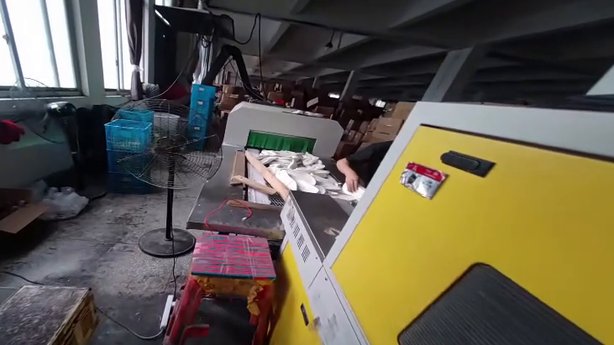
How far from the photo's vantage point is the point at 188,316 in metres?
0.871

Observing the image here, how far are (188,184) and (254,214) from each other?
2067mm

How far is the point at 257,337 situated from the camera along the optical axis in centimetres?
99.5

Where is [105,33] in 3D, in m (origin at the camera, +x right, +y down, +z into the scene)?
(-2.226, -2.061, 2.756)

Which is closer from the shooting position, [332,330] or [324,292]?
[332,330]

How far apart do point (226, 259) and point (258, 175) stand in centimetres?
123.5

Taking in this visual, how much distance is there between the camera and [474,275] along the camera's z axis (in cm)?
38.8

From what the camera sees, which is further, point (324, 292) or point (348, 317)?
point (324, 292)

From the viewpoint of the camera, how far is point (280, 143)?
3.191 metres

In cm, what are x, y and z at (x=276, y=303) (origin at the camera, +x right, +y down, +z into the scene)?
(-13.4, 78.6, 112.3)

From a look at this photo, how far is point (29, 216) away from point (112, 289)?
3.505 feet

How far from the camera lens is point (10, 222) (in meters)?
1.423

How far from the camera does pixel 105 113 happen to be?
9.231 feet

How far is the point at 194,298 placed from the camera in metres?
0.858

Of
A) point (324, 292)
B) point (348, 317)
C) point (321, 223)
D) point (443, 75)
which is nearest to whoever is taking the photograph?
point (348, 317)

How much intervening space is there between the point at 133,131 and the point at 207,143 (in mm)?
2510

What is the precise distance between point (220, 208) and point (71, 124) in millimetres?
1793

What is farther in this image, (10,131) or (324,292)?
(10,131)

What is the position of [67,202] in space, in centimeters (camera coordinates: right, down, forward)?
(-198.3, 30.8, 181.3)

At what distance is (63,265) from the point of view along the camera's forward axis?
4.543 ft

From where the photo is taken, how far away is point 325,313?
69.5 cm

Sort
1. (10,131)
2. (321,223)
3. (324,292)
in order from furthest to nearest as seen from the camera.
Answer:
(10,131), (321,223), (324,292)

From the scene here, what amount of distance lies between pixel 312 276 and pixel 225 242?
44.1 cm
